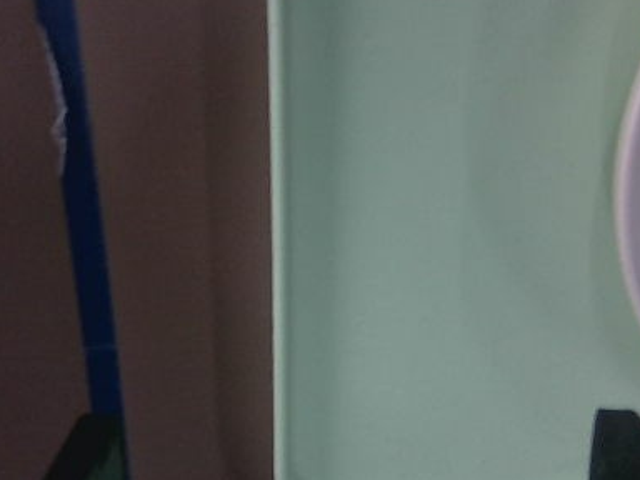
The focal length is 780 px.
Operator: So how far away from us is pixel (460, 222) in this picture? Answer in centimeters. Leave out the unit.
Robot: 24
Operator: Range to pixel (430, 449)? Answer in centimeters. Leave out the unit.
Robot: 27
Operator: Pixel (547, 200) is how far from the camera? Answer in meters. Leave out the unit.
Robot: 0.25
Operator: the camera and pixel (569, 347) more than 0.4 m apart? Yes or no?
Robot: no
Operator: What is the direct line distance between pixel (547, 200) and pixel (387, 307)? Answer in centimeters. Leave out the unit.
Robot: 6
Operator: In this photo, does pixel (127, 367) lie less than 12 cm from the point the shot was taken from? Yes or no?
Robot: no
